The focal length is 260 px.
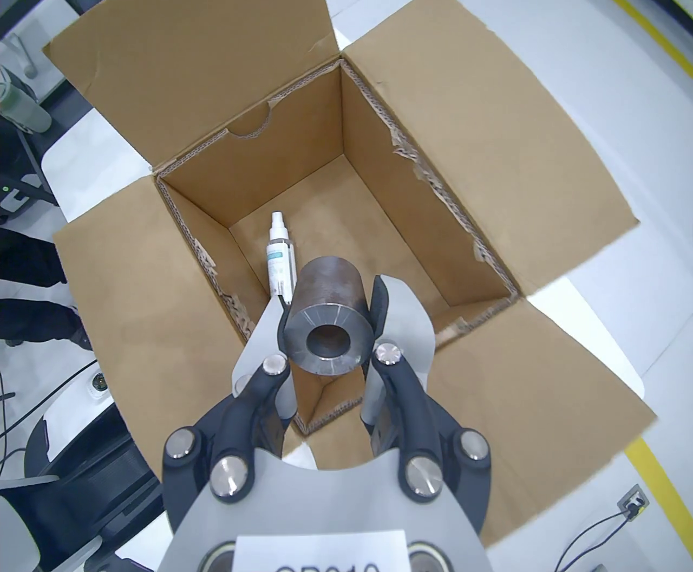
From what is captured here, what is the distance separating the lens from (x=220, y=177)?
31.2 cm

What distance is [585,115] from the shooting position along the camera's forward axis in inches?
40.07

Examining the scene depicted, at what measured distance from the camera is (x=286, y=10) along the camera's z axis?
0.208 m

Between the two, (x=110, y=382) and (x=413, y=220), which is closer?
(x=110, y=382)

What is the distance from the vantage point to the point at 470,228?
0.781 ft

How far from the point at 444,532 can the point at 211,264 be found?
26.3 cm

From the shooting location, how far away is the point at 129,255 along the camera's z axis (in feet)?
0.799

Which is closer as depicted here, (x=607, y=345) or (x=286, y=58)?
(x=286, y=58)

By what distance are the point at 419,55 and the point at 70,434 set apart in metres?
1.051

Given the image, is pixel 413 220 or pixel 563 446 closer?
pixel 563 446

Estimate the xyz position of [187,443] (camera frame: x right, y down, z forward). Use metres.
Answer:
(-0.040, 0.041, 0.070)

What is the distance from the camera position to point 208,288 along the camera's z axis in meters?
0.240

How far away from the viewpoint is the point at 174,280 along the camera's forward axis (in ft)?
0.788

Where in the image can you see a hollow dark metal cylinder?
[328,296]

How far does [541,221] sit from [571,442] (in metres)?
0.172

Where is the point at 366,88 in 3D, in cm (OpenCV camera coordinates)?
(3.2, -20.5, 25.7)

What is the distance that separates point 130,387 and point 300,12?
36.1 cm

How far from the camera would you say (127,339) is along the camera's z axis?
0.756 feet
